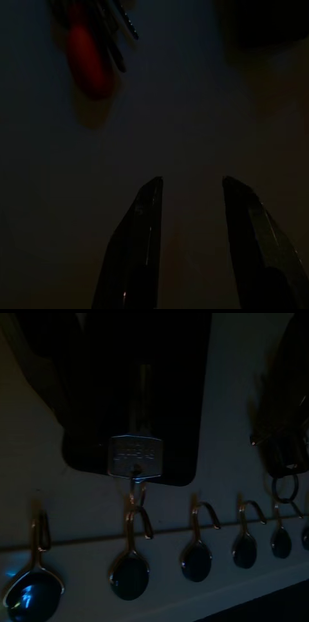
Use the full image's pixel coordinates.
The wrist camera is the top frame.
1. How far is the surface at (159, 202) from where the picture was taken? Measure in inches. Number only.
3.7
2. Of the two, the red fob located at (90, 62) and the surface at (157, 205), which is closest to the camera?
surface at (157, 205)
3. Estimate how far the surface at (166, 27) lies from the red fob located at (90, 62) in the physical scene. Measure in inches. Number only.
2.2
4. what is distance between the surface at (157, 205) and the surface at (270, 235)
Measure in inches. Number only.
1.5
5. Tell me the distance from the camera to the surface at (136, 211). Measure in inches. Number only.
3.3
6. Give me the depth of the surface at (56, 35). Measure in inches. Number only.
6.3
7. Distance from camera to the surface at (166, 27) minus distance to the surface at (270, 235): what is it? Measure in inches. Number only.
3.7
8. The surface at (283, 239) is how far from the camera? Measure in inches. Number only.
2.7
